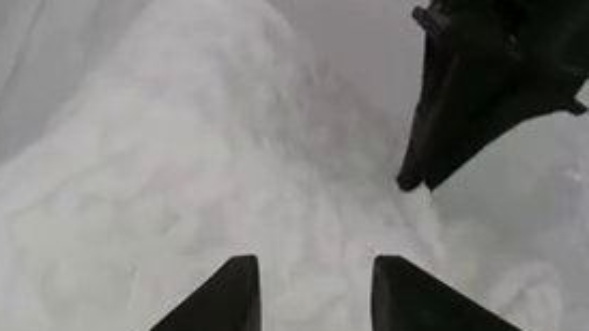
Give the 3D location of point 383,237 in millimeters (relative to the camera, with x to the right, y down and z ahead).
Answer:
(43, 35, 342)

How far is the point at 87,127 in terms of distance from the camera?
320 millimetres

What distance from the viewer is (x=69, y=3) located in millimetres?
373

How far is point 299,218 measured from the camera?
12.96 inches

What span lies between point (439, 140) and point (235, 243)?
10.0cm

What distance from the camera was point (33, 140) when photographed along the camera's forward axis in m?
0.319

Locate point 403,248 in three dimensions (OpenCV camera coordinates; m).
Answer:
(0.052, 0.040, 0.342)

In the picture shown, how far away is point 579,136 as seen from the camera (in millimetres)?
431

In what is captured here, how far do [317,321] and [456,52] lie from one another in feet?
0.420

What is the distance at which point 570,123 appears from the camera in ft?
1.429

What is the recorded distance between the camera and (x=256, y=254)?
1.024ft

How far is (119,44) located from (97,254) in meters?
0.128

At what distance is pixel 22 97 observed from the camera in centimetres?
33.2

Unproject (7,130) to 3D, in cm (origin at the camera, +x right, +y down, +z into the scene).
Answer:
(-13.5, -1.7, 31.9)

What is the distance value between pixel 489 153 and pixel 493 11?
0.144 meters

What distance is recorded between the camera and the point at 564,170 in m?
0.411

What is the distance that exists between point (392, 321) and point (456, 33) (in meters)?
0.196

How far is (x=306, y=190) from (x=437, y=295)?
24.9 centimetres
